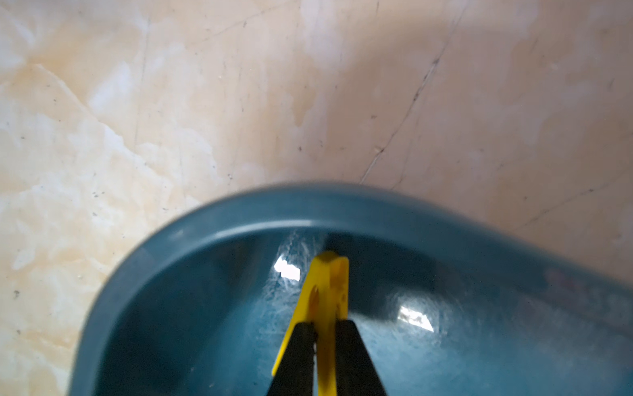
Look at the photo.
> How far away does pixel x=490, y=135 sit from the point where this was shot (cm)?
9.3 centimetres
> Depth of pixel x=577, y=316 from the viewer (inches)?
3.9 inches
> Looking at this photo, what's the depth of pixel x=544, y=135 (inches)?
3.5 inches
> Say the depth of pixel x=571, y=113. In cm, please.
8.7 centimetres
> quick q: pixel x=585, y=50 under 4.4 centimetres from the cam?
no
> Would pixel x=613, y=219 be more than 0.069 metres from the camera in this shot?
yes
